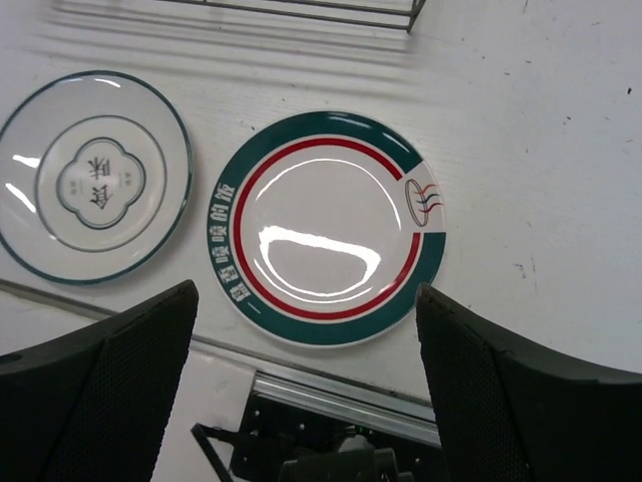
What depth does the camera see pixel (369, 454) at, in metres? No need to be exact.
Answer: About 0.22 metres
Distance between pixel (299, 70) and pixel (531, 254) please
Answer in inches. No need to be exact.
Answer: About 10 inches
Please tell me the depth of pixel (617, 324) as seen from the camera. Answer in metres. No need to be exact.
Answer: About 0.32 metres
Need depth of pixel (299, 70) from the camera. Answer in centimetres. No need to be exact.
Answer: About 37 centimetres
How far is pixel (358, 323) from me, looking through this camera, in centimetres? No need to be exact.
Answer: About 32 centimetres
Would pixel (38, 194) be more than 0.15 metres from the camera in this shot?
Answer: Yes
